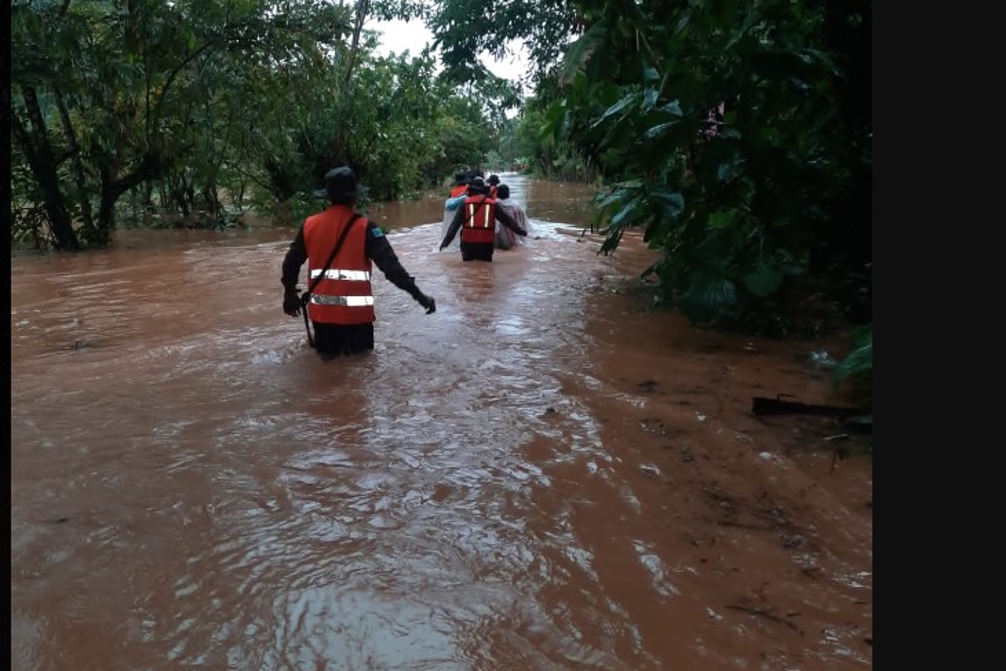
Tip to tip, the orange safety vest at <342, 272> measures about 0.60 metres.
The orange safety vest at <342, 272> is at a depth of 4.93 metres.
